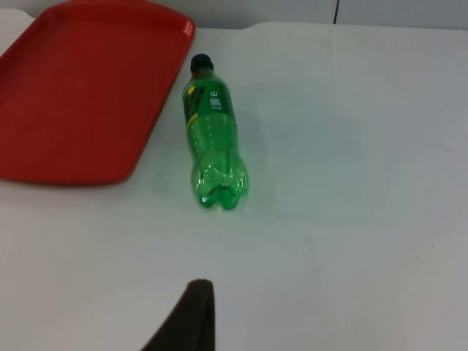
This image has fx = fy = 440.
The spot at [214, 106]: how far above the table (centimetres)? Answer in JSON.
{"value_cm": 6.0}

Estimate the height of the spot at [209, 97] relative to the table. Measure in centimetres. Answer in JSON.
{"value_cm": 6.1}

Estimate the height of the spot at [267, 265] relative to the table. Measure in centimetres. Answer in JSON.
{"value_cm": 0.0}

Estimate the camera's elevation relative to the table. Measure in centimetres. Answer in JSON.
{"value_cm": 38.8}

